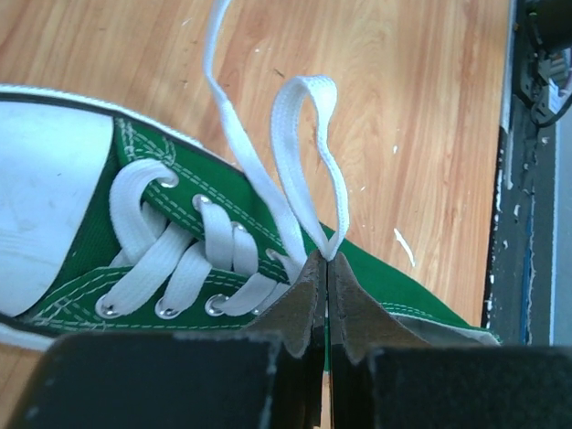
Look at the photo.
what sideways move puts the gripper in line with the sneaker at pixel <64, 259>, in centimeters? left 8.0 centimeters
